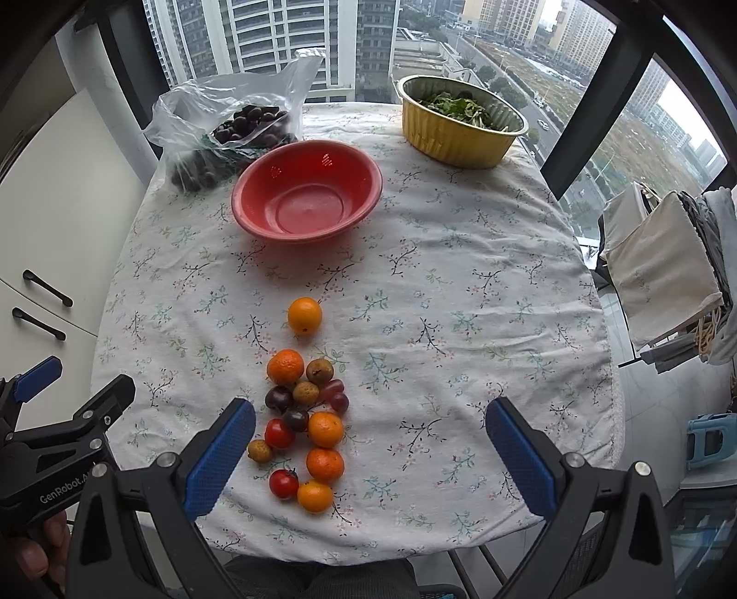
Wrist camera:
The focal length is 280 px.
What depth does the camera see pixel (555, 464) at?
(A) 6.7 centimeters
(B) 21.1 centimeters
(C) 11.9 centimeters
(A)
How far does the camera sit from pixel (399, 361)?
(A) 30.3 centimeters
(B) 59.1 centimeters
(A)
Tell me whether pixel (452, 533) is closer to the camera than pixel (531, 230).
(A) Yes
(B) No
(A)
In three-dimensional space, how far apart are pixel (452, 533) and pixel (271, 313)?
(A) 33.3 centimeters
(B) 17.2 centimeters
(A)
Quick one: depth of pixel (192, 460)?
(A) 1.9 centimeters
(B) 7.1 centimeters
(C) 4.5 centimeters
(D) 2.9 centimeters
(B)
